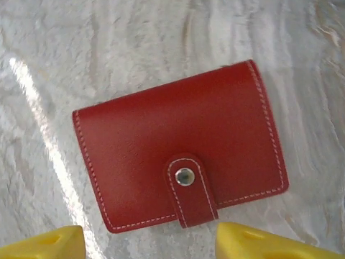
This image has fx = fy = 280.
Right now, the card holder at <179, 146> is 65 mm from the gripper tips.
